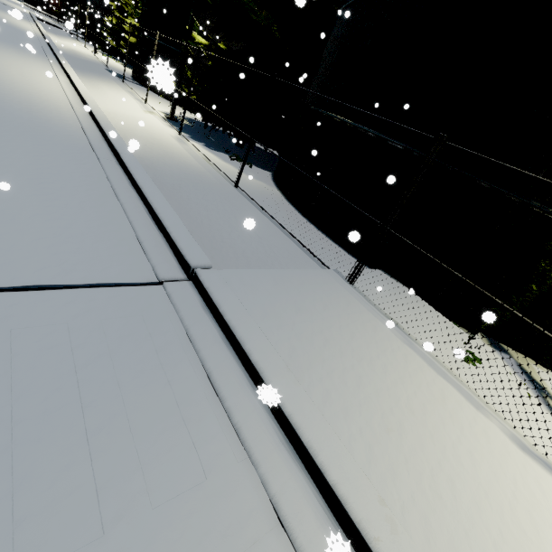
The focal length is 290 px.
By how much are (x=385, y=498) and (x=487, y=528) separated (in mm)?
1055

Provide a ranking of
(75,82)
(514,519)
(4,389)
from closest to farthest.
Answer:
(4,389) < (514,519) < (75,82)

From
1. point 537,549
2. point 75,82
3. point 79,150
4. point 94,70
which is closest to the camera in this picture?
point 537,549

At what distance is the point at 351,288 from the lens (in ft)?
18.8

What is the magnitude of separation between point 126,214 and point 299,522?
492 cm

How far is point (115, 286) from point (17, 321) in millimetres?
1060

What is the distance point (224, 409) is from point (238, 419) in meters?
0.19

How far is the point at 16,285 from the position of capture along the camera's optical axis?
9.99ft

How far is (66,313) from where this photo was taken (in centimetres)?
299

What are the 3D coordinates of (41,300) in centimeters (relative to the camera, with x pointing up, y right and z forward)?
(-25, -241, 300)

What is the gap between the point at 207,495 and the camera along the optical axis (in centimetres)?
217

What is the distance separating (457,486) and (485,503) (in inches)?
11.3

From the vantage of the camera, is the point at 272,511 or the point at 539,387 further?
the point at 539,387

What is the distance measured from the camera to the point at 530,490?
3.16 meters

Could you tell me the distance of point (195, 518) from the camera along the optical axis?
80.0 inches

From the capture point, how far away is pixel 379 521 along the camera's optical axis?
2207mm

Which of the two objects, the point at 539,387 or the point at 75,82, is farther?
the point at 75,82

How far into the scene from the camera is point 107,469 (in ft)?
6.78

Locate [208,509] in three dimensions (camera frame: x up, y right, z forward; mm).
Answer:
(-1694, -490, 2099)

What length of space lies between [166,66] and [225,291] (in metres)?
2.51

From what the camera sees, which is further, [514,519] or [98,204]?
[98,204]

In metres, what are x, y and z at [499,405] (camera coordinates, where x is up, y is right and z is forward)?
(-1.96, 3.39, 4.34)

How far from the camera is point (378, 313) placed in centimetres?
528
